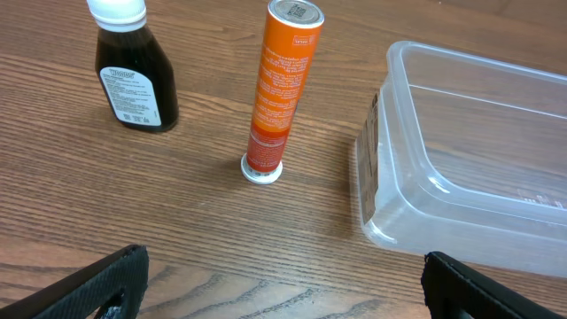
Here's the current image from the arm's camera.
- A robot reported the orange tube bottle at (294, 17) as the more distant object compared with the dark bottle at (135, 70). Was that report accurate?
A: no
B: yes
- A
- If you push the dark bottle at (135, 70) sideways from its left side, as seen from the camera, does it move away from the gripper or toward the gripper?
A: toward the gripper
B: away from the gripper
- A
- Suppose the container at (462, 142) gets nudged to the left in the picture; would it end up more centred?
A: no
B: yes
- B
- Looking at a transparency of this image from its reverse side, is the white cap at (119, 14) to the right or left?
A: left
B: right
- B
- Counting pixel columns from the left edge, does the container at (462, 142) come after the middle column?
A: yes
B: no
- A
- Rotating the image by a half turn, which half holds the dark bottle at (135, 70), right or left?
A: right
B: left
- A
